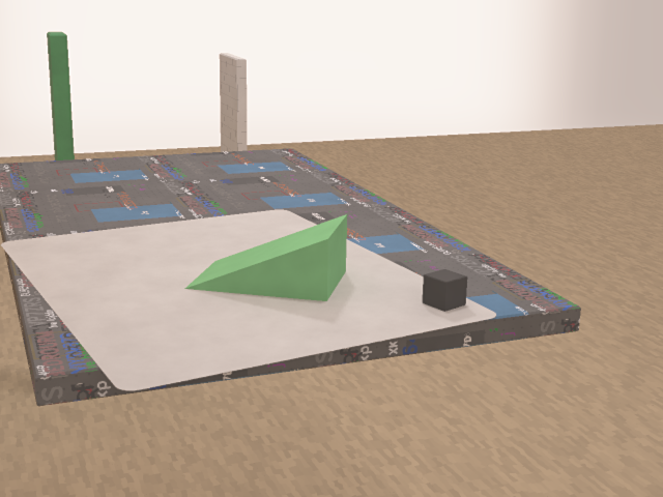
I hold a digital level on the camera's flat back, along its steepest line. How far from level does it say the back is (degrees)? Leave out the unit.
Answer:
73
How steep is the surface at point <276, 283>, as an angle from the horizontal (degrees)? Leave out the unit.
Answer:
90
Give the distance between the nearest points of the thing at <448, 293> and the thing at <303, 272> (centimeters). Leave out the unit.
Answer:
10.0
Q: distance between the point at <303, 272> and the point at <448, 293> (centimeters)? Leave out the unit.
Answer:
15.5
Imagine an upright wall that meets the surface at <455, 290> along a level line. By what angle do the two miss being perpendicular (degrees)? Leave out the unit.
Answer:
90
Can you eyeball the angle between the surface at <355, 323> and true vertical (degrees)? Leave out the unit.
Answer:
90
